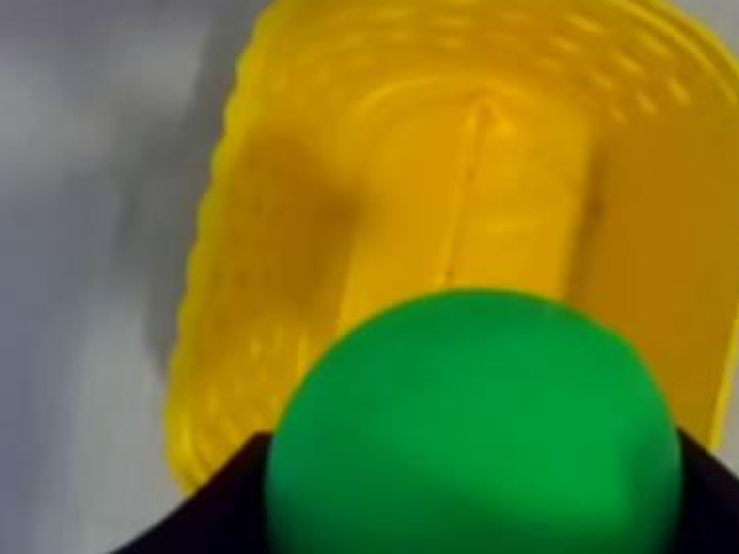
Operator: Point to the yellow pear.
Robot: I can't find the yellow pear in this picture.
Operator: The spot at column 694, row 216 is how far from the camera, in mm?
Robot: 278 millimetres
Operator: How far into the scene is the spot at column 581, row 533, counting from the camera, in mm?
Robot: 100 millimetres
